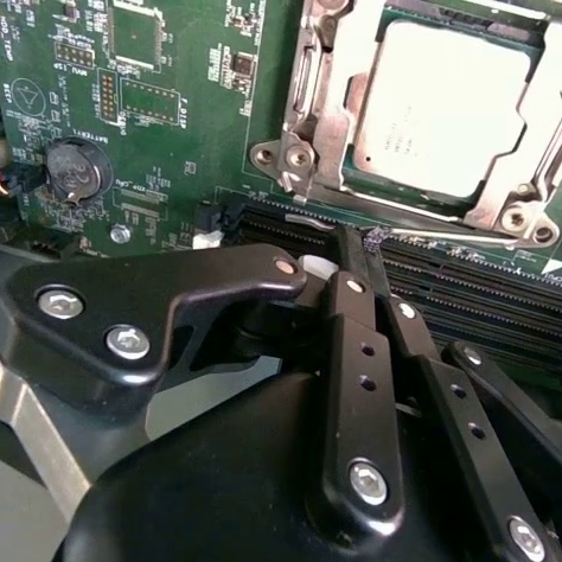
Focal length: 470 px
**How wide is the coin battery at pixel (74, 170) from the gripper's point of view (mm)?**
Somewhere near 23 mm.

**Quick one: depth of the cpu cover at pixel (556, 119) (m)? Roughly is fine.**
I'd say 0.13 m.

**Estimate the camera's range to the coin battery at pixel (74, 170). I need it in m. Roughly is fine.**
0.16 m from the camera.

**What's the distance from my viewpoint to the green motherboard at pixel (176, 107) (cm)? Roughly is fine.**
15 cm or so.

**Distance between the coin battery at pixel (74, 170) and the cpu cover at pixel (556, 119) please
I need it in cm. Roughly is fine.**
I'd say 16 cm.

